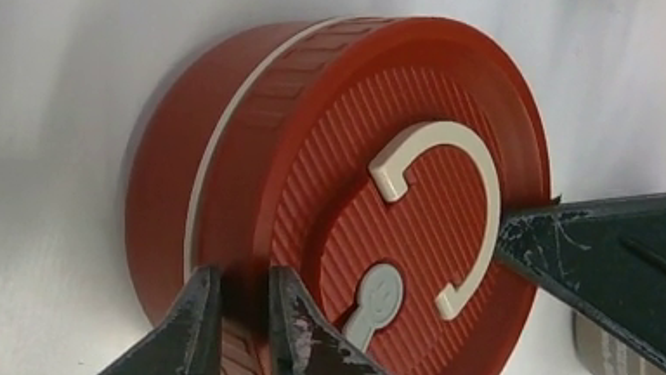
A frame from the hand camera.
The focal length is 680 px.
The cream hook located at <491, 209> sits 3.2 in from the gripper's fingertips.
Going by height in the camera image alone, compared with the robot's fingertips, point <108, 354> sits lower.
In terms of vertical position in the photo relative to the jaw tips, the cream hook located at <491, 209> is further up.
